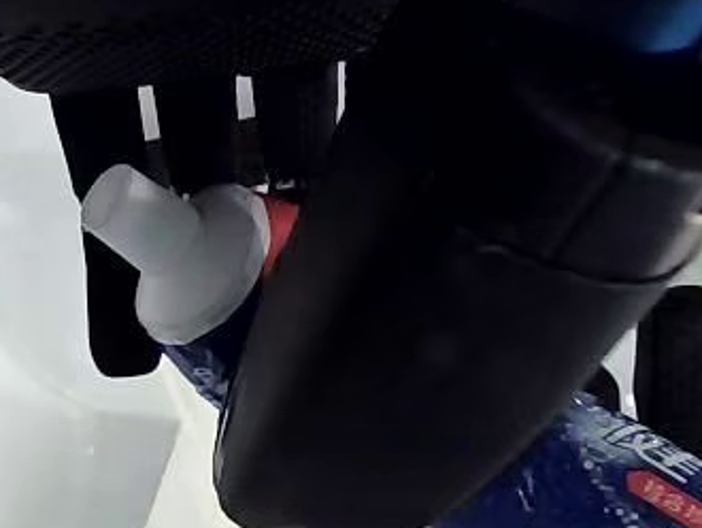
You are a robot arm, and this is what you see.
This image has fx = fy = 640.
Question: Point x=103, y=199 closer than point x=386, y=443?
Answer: no

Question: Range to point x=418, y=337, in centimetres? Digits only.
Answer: 6.2

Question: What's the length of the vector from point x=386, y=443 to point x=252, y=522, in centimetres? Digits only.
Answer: 2.6

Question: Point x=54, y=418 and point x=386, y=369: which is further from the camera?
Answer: point x=54, y=418

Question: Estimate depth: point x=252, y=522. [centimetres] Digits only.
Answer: 8.4

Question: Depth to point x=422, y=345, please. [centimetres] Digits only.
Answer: 6.3

